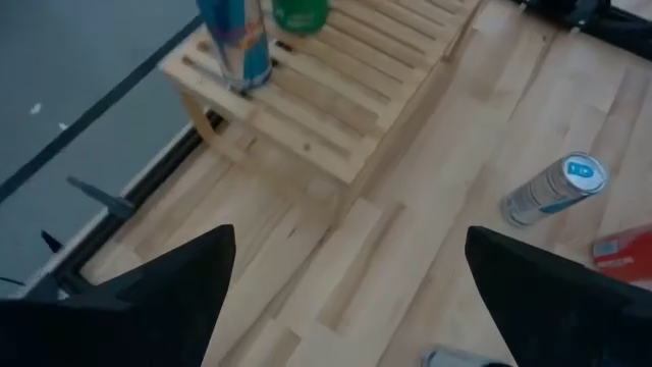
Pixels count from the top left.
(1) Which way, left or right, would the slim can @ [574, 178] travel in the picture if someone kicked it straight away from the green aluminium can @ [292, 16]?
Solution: Right
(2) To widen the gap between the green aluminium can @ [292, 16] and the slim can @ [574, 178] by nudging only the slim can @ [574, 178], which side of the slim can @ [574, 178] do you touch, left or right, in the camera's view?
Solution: Left
